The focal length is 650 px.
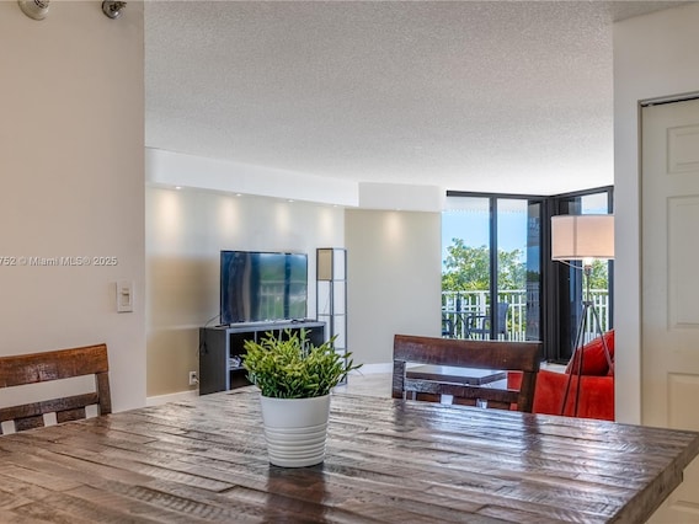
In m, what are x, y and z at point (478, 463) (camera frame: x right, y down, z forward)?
(0.26, 0.40, 1.31)

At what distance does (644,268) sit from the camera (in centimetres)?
289

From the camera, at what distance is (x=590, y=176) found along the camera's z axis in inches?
287

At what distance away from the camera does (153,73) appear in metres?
3.66

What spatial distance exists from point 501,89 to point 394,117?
3.09 ft

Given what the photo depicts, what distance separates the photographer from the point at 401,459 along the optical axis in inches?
52.8

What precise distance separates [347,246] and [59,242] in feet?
19.4

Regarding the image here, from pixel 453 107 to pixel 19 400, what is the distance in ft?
10.5

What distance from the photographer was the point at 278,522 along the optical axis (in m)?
1.01

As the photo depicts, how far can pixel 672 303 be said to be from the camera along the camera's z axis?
2826mm

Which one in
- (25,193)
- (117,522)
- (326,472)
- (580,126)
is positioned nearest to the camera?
(117,522)

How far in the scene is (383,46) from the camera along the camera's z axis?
3206 millimetres

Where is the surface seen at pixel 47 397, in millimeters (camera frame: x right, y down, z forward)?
(-1086, 489, 2348)

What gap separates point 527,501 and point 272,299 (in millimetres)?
5855

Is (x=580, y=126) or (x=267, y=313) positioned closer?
(x=580, y=126)

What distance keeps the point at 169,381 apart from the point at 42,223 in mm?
4172

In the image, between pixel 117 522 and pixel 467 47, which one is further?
pixel 467 47

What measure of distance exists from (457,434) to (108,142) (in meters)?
1.79

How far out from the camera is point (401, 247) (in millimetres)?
8426

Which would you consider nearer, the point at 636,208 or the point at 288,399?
the point at 288,399

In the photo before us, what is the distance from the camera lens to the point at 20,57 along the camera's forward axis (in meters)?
2.28

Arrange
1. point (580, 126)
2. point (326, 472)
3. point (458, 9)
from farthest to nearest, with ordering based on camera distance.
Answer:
1. point (580, 126)
2. point (458, 9)
3. point (326, 472)

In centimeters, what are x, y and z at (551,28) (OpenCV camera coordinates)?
(93, -107, 299)
